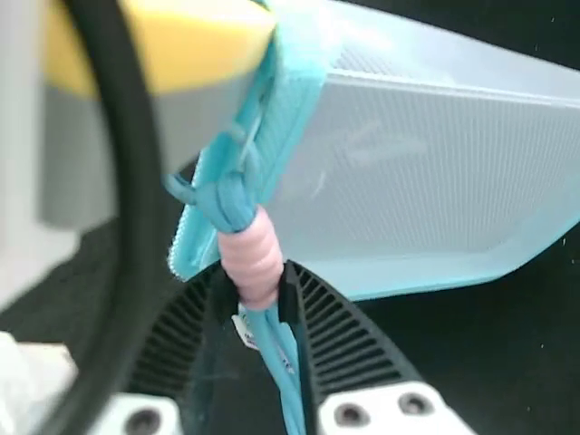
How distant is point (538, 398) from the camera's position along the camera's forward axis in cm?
22.5

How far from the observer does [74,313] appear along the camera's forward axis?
244mm

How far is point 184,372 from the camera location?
8.6 cm

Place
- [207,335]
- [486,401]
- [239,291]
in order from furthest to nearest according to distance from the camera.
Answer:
[486,401], [239,291], [207,335]

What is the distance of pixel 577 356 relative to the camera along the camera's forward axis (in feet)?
0.760

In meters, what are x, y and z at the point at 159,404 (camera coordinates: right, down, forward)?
(-0.023, 0.035, 0.076)

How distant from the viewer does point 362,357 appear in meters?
0.089

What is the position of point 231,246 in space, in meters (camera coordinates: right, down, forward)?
(-0.015, 0.009, 0.113)

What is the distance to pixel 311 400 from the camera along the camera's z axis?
8.4 centimetres

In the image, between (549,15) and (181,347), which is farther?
(549,15)

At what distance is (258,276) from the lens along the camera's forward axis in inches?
4.65

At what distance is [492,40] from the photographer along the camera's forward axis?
0.306 meters

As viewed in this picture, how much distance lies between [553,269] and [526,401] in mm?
80

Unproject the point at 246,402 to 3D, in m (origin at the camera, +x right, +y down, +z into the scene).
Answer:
(-0.021, 0.105, 0.226)

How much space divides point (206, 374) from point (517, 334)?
212mm

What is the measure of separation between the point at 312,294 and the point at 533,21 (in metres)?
0.319

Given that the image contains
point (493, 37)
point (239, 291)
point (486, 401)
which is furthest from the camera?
point (493, 37)

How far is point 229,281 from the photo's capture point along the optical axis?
120 mm

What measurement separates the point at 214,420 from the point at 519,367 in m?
0.172

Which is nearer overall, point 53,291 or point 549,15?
point 53,291

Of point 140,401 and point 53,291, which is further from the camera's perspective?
point 53,291

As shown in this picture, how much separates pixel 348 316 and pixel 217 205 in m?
0.043
